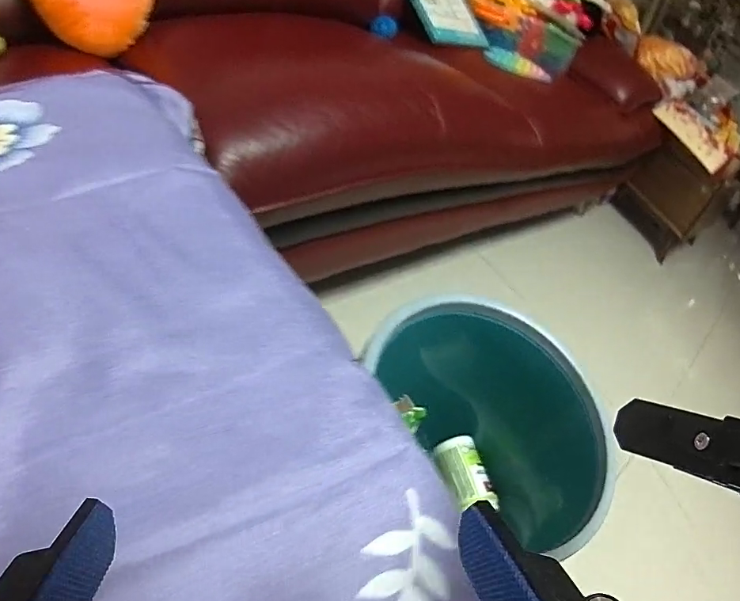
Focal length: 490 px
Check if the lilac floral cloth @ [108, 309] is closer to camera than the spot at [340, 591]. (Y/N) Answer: N.
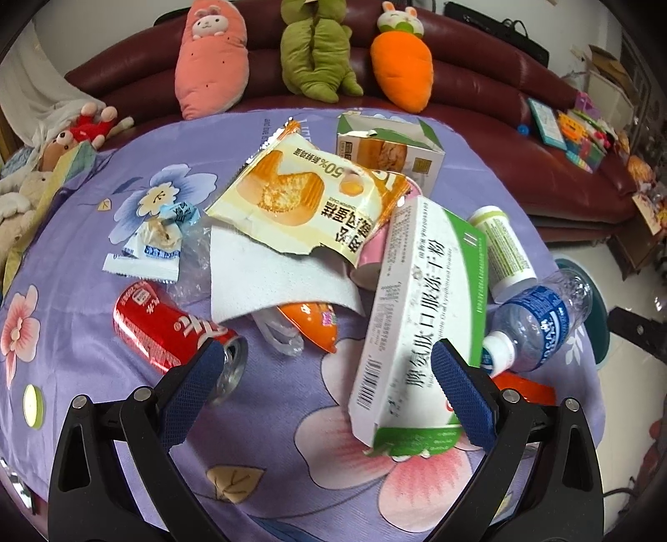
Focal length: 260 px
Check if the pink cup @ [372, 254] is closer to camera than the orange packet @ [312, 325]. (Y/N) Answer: N.
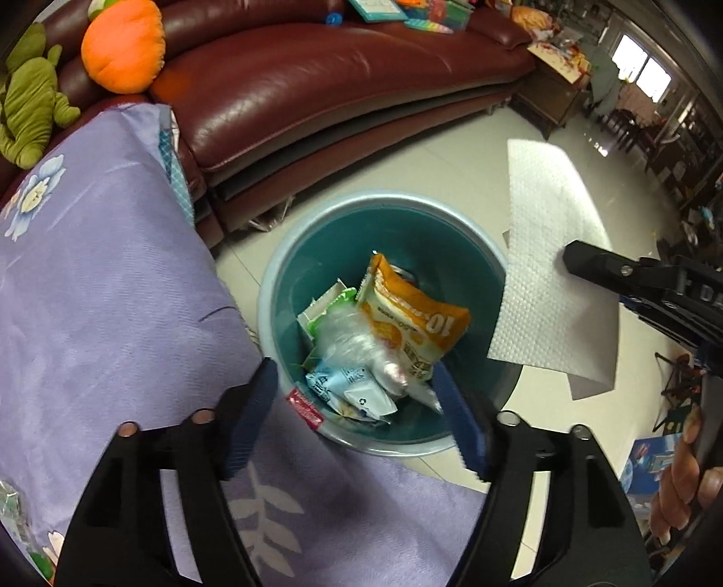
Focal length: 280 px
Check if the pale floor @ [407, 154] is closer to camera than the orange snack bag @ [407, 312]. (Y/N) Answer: N.
